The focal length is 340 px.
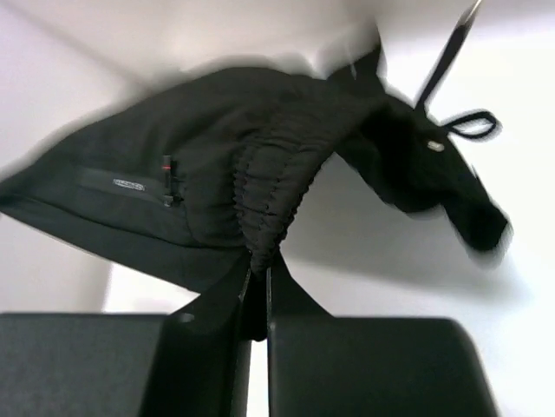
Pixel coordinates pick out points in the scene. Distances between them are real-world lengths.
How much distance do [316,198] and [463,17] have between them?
0.305 meters

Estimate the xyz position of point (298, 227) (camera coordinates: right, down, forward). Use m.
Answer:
(0.033, 0.021, 0.530)

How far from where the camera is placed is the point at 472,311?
0.382 m

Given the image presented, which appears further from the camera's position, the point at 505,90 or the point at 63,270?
the point at 63,270

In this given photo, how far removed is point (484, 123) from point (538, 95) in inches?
2.29

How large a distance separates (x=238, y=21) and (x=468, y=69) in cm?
39.0

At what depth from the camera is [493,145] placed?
1.296 feet

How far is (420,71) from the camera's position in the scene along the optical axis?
457mm

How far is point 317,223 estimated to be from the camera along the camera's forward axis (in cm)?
51.2

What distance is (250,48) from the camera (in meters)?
0.657

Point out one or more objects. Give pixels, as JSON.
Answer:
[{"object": "shorts", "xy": [174, 182]}, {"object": "small label", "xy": [131, 184]}]

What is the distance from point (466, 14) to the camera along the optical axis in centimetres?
43.4

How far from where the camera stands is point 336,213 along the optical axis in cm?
49.7

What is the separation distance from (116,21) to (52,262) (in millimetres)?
550

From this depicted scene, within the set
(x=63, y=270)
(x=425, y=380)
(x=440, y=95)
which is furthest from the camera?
(x=63, y=270)

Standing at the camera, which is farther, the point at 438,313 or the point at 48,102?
the point at 48,102

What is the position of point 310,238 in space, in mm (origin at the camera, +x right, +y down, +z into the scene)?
(50, 37, 515)

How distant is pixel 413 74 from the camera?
0.462 meters
